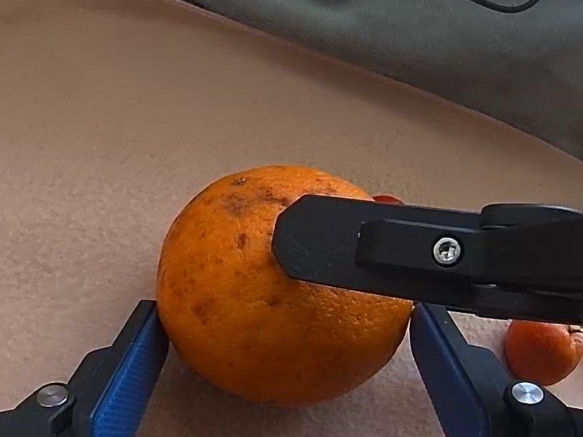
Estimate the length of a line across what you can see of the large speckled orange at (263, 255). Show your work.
Real size: about 6.2 cm
Opposite edges: (231, 174), (320, 401)
Size in the image = sqrt((320 - 231)^2 + (401 - 174)^2) = 244 px
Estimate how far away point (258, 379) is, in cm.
9.7
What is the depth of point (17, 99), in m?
0.161
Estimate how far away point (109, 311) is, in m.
0.127
